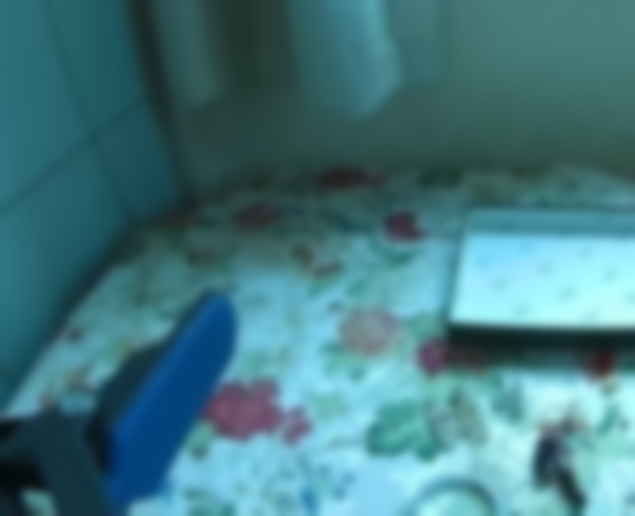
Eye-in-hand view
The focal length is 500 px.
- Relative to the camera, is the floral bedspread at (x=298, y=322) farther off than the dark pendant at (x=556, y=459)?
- yes
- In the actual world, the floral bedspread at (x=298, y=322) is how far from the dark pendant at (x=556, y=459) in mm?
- ~298 millimeters
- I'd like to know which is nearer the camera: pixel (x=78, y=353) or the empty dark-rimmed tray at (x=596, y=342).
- the empty dark-rimmed tray at (x=596, y=342)
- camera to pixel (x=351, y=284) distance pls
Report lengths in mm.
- ~580 millimeters
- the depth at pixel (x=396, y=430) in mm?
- ~416 millimeters
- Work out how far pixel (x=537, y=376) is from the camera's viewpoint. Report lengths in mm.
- ~424 millimeters
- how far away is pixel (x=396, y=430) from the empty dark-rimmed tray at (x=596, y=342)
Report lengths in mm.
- ~203 millimeters
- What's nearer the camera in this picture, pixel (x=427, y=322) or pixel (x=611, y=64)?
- pixel (x=427, y=322)
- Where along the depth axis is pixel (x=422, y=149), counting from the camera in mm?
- ~818 millimeters
